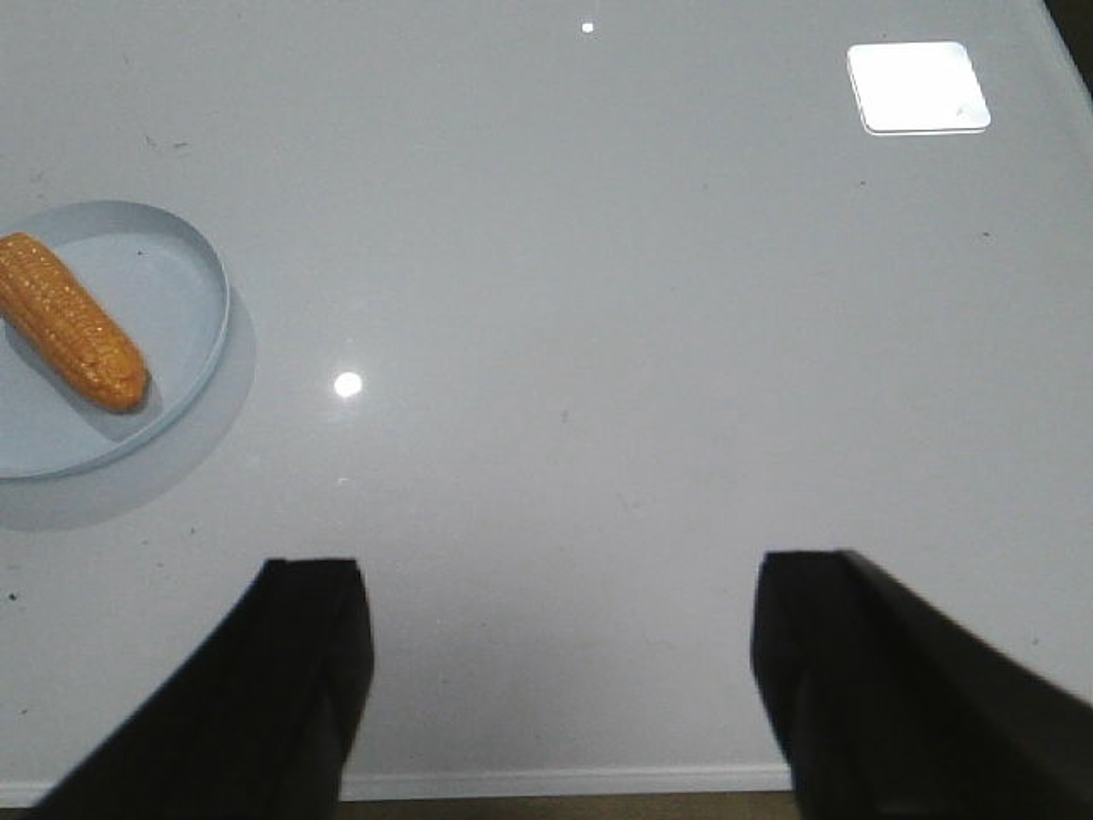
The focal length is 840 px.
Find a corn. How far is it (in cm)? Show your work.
Location: (46, 306)
Edges: (38, 352), (93, 299)
Span in pixels = √((93 − 38)² + (352 − 299)²) = 76 px
Real span ≈ 4.0 cm
Distance from the camera = focal length × real span / span in pixels = 840 × 4.0 / 76 = 44.2 cm
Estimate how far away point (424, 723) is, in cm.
38.3
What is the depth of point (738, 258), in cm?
50.7
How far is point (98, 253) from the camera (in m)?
0.52
